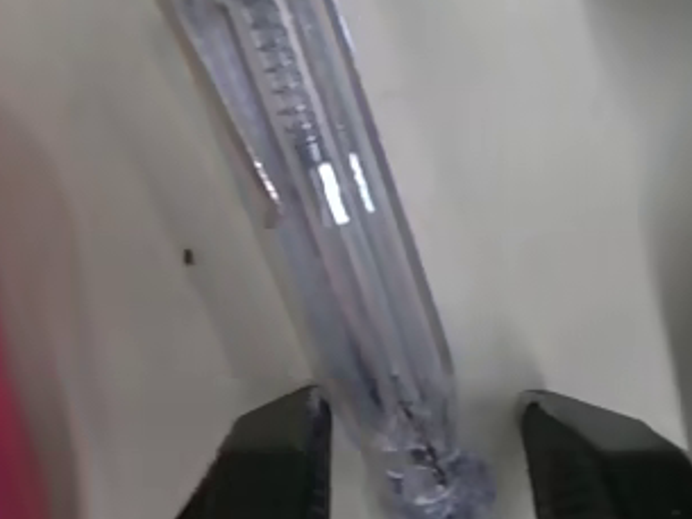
Question: Tell me the distance between the camera and the spot at pixel (600, 148). Reply in plain English.
Answer: That's 0.087 m.

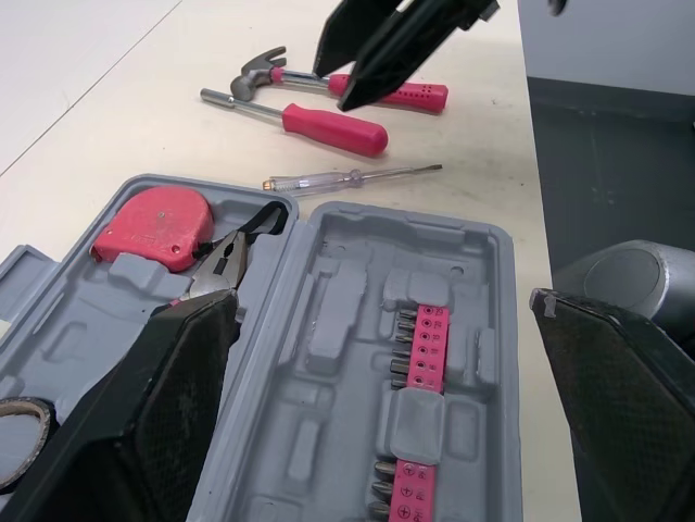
Question: Tell me the distance between the camera and the spot at pixel (167, 496). Reply in plain English.
Answer: That's 0.063 m.

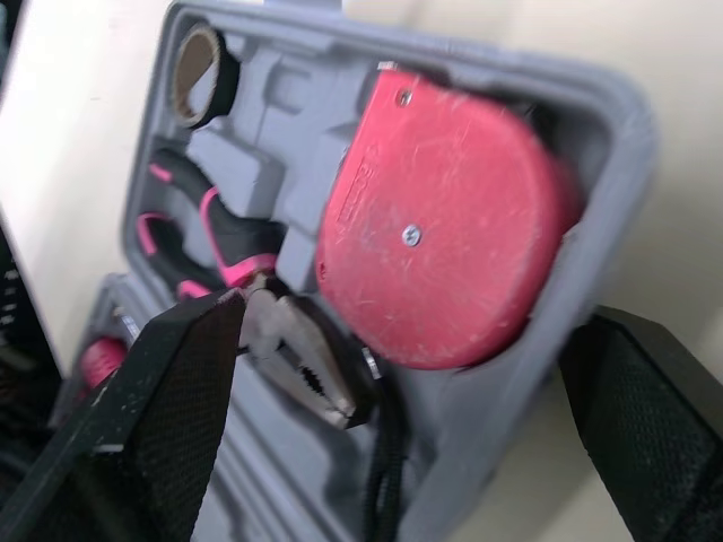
Question: Tell me the distance between the camera and the spot at pixel (536, 96). Reply in plain English.
Answer: That's 0.077 m.

